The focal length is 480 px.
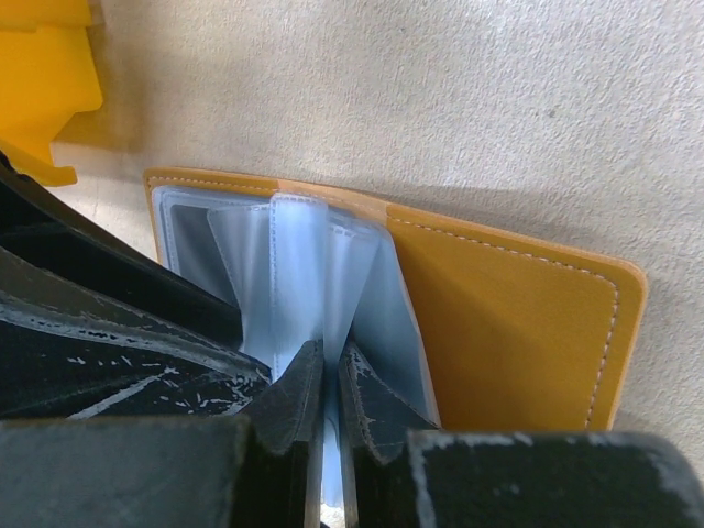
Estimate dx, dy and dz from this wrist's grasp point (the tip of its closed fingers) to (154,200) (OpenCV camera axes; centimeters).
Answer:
(-6.1, -5.0, 1.2)

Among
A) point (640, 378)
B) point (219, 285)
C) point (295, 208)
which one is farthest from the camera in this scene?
point (219, 285)

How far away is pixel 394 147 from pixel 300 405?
6.9 cm

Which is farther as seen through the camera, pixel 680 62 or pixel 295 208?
pixel 295 208

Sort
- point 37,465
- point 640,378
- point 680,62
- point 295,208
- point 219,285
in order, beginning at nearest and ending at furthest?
point 37,465 → point 680,62 → point 640,378 → point 295,208 → point 219,285

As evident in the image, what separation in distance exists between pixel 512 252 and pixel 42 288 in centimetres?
9.3

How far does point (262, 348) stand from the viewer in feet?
0.512

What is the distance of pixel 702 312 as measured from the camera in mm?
98

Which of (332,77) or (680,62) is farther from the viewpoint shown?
(332,77)

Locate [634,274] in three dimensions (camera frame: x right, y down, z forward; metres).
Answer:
(0.051, 0.002, 0.088)

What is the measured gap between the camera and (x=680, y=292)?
9.9cm

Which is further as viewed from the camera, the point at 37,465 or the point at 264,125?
the point at 264,125

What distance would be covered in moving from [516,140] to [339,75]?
0.159 feet

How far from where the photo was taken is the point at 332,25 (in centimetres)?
12.1

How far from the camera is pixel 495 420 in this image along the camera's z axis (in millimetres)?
116

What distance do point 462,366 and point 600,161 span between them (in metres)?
0.055

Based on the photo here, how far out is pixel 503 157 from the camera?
10.9 cm

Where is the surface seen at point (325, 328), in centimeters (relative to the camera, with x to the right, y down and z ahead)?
(-0.8, 1.8, 13.6)

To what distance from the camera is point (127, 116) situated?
0.577 feet

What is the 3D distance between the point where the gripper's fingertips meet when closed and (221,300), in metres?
0.039

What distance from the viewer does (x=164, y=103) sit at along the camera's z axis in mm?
163

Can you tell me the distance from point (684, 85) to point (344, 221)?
76 millimetres

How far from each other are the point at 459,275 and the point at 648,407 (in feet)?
0.173

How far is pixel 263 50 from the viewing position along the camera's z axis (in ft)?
0.441

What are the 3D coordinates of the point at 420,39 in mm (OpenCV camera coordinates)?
(16, -52, 111)

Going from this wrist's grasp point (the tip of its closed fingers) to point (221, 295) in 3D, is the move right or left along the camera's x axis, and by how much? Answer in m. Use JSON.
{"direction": "left", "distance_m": 0.037}

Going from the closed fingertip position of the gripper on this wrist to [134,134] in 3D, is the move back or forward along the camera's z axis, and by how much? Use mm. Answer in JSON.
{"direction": "forward", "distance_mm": 29}
